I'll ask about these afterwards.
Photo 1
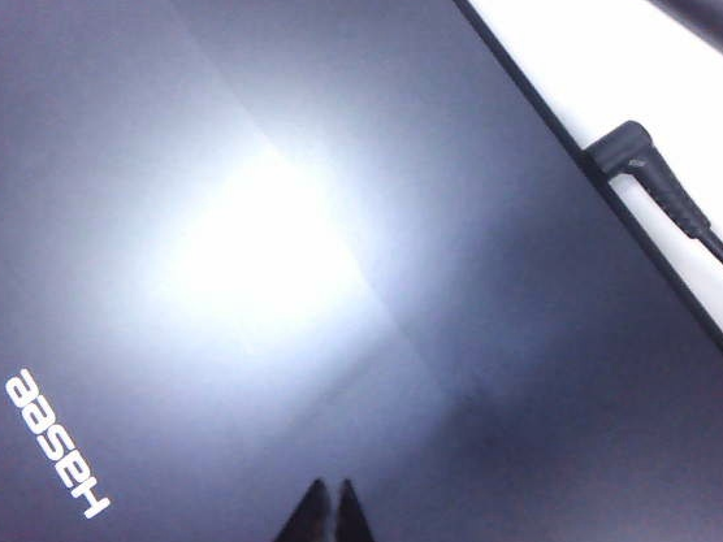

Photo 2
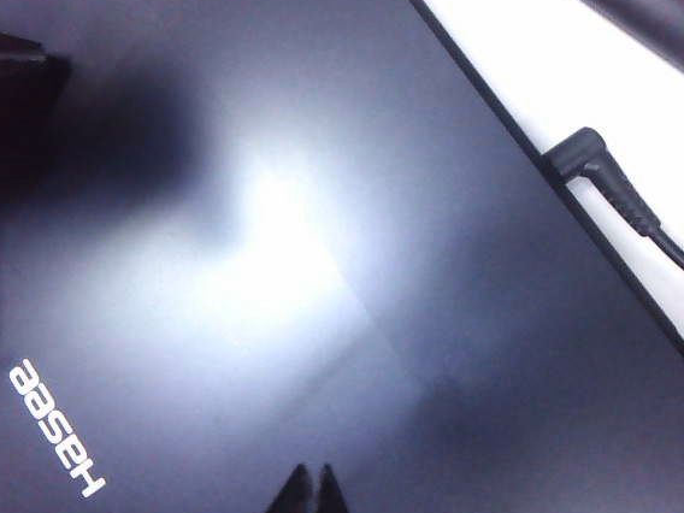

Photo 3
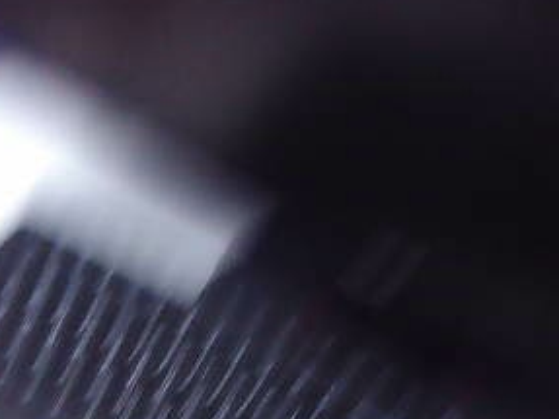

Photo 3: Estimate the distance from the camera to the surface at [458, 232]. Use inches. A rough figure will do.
15
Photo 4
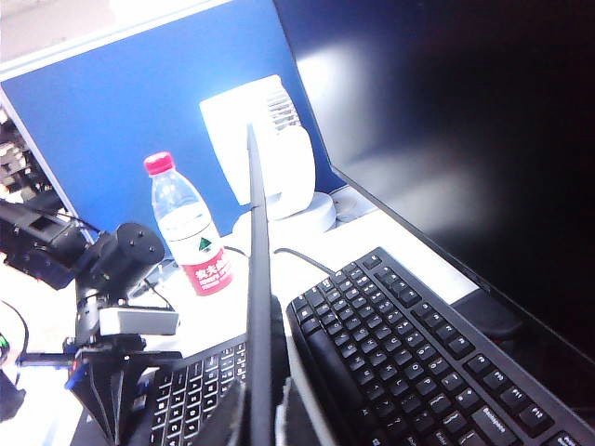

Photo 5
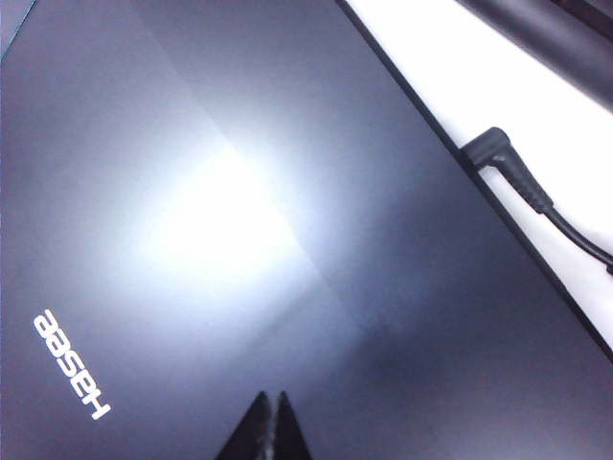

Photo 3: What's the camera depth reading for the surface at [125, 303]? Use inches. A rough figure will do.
22
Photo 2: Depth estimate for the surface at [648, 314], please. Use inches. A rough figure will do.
6
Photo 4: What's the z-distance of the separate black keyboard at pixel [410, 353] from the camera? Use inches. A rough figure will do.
14
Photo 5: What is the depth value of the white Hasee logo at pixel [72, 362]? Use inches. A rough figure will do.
7
